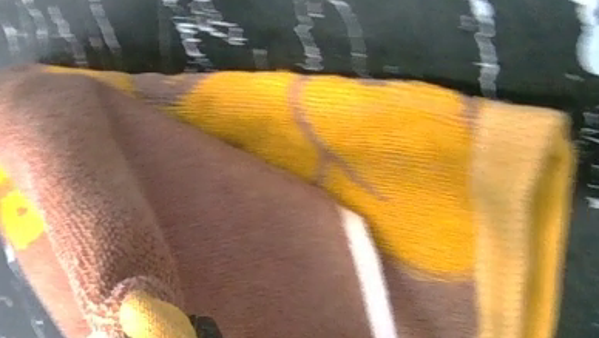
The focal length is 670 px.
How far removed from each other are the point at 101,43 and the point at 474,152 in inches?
5.98

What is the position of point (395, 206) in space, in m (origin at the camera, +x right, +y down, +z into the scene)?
(0.026, 0.011, 0.192)

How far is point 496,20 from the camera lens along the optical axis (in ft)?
0.542

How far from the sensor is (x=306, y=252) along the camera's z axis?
199 millimetres

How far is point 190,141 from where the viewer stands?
0.206 m

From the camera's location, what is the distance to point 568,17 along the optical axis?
15.6 cm

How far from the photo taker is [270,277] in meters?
0.194

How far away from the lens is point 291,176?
0.672ft

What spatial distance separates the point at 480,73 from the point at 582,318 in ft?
0.224

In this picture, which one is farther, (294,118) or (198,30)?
(198,30)

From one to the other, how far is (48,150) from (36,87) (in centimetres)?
4.5

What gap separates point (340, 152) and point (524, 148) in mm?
51

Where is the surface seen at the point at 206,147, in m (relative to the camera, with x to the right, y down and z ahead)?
(-0.029, -0.007, 0.206)

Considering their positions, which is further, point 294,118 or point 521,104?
point 294,118

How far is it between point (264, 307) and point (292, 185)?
0.123 ft

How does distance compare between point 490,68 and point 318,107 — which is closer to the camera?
point 490,68

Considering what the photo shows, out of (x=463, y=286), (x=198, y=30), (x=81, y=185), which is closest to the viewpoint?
(x=81, y=185)

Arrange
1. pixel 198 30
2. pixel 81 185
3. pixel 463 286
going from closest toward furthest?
pixel 81 185 → pixel 463 286 → pixel 198 30

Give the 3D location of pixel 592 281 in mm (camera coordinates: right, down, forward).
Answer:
(71, 28, 174)

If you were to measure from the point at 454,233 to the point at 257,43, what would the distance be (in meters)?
0.081

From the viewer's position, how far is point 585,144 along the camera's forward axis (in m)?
0.163

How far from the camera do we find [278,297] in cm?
19.3

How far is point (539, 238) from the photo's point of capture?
17.3 cm
